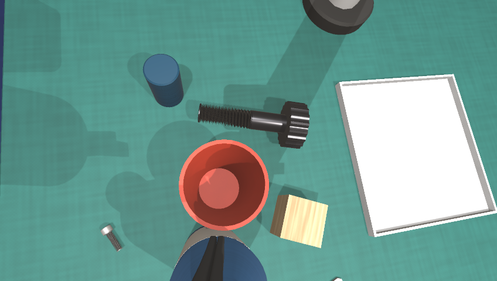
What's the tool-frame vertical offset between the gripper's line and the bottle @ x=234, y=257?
down: 2.3 cm

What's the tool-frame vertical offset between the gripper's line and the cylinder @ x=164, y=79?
up: 8.3 cm

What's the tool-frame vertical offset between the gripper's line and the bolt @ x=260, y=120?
up: 4.6 cm

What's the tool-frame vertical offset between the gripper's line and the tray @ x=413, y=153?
up: 0.6 cm

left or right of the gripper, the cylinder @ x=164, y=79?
left

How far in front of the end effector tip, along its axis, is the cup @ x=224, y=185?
15.9 cm

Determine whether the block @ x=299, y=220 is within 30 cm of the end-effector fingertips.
yes

